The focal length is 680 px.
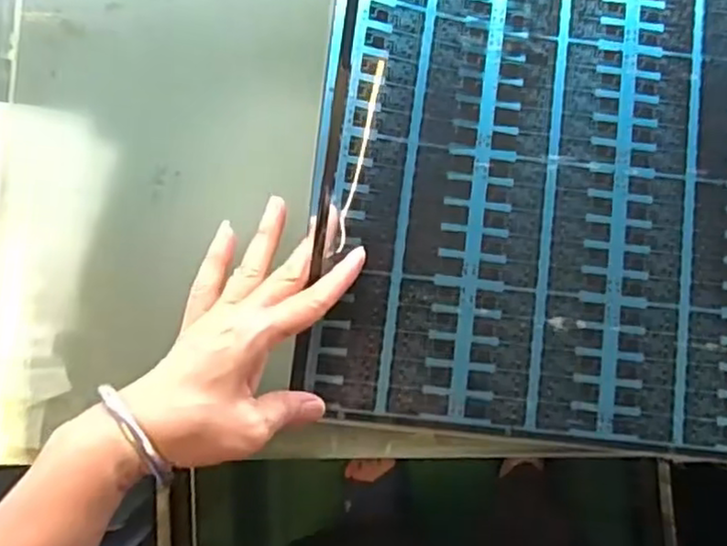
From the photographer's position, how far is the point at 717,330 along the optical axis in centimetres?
41.0

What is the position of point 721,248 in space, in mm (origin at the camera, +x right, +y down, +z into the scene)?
(230, -16, 410)

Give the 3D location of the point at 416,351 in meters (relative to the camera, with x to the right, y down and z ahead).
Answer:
(0.035, 0.045, 0.417)

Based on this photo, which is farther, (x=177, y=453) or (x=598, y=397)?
(x=598, y=397)

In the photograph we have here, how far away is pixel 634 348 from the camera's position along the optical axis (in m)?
0.41

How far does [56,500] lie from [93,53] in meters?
0.27

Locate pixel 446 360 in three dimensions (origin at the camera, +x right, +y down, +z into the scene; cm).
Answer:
(5.3, 5.1, 41.5)

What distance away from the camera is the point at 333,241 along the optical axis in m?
0.41

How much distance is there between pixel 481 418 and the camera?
1.359 ft

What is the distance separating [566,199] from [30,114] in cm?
34.1

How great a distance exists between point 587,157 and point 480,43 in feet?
0.33

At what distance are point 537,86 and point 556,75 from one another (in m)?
0.01

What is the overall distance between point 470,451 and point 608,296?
12.7 cm

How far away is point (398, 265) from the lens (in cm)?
41.8

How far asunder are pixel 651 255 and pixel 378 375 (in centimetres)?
18.6

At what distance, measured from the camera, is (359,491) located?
3.880ft

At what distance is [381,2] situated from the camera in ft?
1.30

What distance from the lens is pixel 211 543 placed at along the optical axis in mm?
1207

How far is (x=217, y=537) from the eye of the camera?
47.55 inches

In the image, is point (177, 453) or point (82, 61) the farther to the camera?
point (82, 61)
